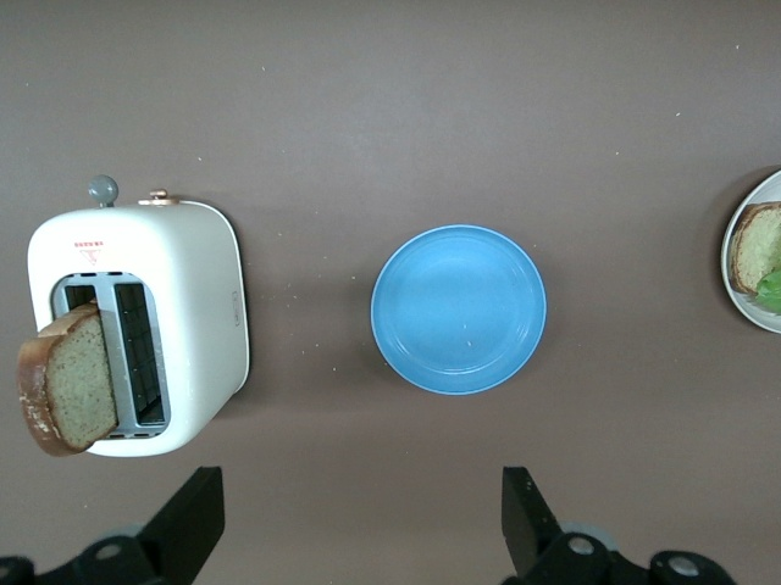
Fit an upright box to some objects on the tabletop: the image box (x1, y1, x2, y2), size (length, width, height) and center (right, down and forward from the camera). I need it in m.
1. blue plate: [371, 225, 547, 395]; [0.194, 0.193, 0.019]; [0.078, 0.022, 0.550] m

